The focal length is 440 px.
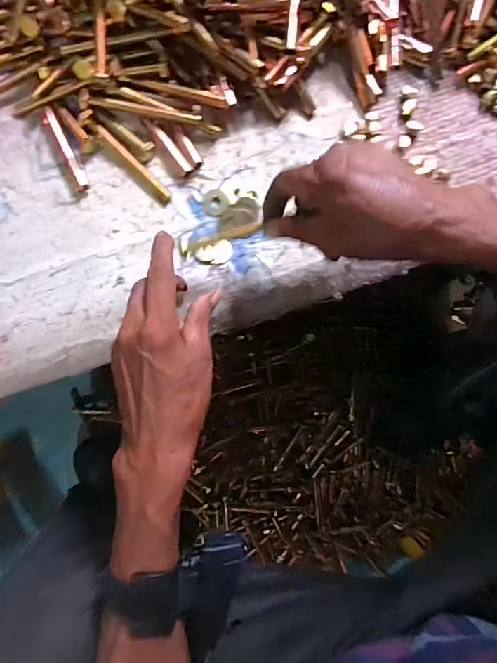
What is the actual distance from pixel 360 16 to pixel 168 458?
1.414 feet

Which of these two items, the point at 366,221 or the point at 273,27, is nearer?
the point at 366,221

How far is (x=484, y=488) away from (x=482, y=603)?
0.414 feet

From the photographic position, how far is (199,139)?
0.415 m

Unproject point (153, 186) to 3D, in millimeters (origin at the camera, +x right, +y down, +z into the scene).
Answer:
(-88, -134, 401)

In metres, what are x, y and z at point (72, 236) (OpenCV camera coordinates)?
(-0.158, -0.085, 0.391)

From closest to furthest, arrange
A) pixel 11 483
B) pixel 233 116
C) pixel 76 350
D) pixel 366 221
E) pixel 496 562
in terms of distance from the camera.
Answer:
pixel 366 221, pixel 76 350, pixel 233 116, pixel 496 562, pixel 11 483

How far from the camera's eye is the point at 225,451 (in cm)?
76.0

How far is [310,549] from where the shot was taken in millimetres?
805

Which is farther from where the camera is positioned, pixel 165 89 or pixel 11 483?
pixel 11 483

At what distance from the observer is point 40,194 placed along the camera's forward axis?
394 millimetres

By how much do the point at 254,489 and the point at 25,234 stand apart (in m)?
0.588

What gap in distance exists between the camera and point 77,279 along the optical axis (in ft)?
1.257

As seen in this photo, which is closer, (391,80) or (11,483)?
(391,80)

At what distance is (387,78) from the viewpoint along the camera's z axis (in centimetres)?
44.5

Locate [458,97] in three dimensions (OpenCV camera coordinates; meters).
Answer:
(0.213, -0.237, 0.441)

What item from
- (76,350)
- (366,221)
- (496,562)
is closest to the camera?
(366,221)

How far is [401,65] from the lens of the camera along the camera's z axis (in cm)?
44.2

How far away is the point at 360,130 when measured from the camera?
1.391 ft

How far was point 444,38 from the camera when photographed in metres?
0.445

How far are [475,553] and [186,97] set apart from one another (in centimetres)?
57.9

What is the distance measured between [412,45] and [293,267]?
257 mm

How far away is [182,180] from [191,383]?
20.7 centimetres
